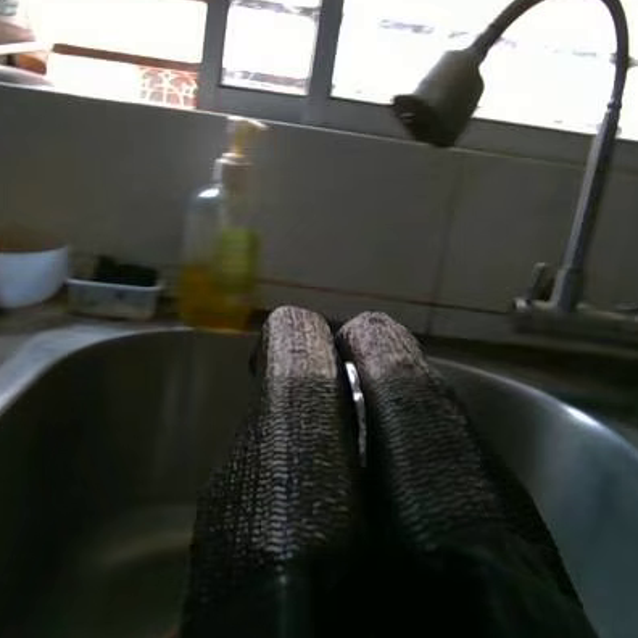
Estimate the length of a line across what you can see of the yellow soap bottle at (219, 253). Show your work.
True size ≈ 20.2 cm
Edge pixels: (215, 329), (228, 120)
Size in the image = sqrt((228 - 215)^2 + (329 - 120)^2) = 209 px
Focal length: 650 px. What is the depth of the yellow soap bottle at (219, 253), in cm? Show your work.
Distance = focal length * true size / size in the image = 650 * 20.2 / 209 = 62.8 cm
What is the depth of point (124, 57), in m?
0.80
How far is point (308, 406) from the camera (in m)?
0.07
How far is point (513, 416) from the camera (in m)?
0.57
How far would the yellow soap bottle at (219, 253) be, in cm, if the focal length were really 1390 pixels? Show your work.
Distance = focal length * true size / size in the image = 1390 * 20.2 / 209 = 134.3 cm
